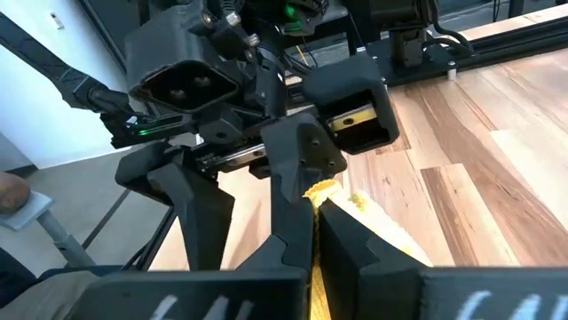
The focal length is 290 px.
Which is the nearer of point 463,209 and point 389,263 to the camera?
point 389,263

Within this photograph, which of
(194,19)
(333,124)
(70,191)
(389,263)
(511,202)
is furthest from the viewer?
(70,191)

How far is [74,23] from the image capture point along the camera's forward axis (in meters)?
2.079

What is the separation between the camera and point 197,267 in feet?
0.535

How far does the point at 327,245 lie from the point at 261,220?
0.258 meters

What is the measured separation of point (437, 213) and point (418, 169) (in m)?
0.068

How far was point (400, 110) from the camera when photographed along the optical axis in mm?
428

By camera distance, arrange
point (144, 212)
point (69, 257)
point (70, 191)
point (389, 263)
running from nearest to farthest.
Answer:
point (389, 263) → point (69, 257) → point (144, 212) → point (70, 191)

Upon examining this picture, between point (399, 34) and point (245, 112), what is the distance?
1.292ft

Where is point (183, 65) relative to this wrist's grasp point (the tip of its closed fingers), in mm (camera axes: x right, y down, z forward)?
(-57, -60, 16)

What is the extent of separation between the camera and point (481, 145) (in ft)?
1.063

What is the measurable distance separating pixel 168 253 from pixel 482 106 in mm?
439

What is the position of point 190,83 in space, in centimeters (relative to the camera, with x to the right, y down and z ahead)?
(-4.7, -3.7, 13.5)

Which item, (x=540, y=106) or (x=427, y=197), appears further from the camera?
(x=540, y=106)

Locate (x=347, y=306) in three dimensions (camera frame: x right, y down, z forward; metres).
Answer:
(0.014, 0.034, 0.067)

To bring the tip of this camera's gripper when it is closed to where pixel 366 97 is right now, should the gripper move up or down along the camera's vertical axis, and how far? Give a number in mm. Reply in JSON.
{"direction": "up", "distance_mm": 53}

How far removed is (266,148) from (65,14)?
2.669 meters

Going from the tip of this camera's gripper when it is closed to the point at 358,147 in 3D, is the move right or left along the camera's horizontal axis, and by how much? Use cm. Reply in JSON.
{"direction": "right", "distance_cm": 3.2}

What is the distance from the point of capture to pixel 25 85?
240.6cm

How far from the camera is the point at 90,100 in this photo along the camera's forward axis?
53.3 centimetres

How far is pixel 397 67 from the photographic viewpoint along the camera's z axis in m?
0.491

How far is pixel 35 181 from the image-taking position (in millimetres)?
2747

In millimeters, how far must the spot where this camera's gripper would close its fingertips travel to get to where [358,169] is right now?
258

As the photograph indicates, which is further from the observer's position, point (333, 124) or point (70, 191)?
point (70, 191)

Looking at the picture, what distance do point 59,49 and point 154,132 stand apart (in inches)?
83.96

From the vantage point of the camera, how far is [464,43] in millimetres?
456

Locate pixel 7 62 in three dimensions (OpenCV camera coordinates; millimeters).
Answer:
(-2268, -791, 2295)
